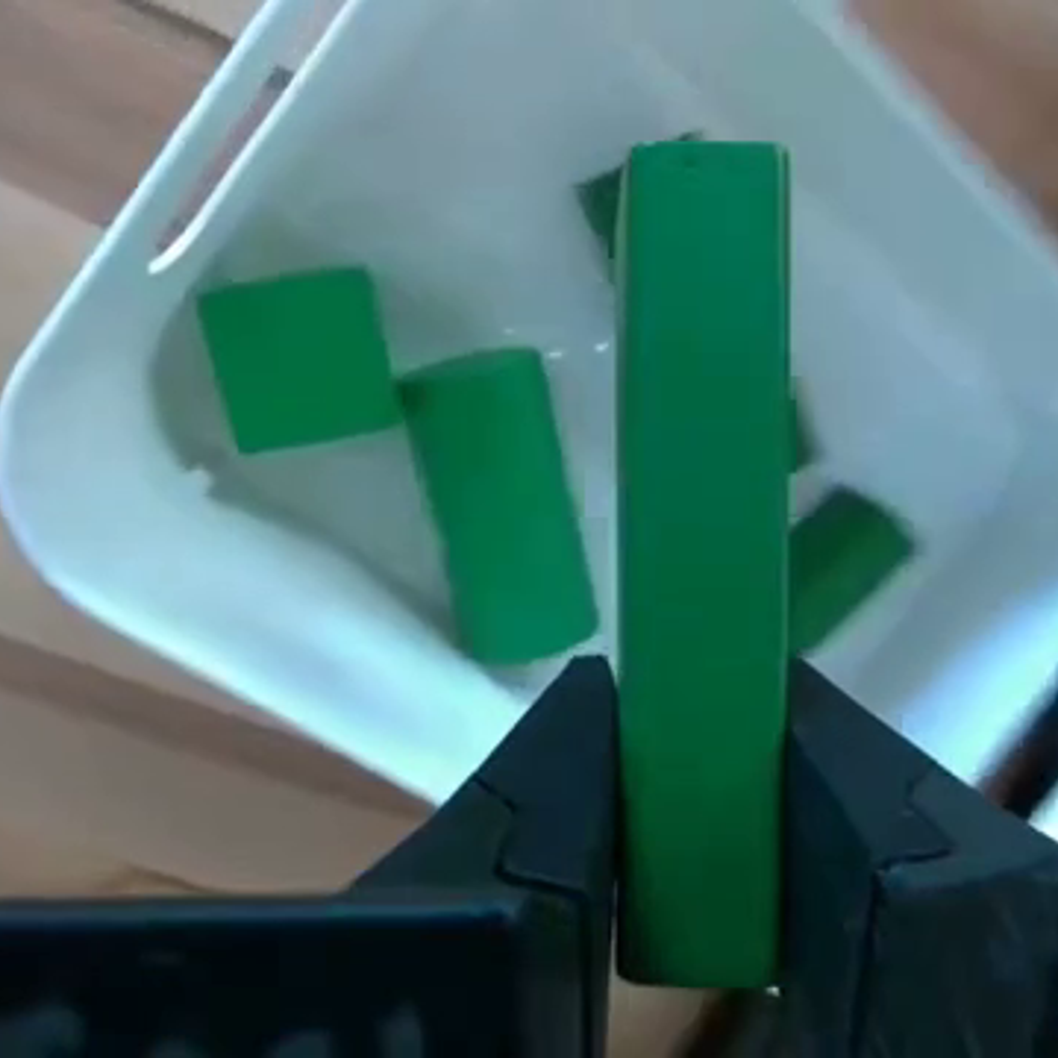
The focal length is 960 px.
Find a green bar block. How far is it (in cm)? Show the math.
Pixel: (709, 189)
Opposite edges: (703, 145), (703, 985)
Apparent size = 985 - 145 = 840 px
True size ≈ 7.3 cm
Depth = focal length · true size / apparent size = 960 · 7.3 / 840 = 8.3 cm
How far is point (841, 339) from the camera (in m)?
0.233
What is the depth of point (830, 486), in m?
0.243
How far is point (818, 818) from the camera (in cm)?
7.1
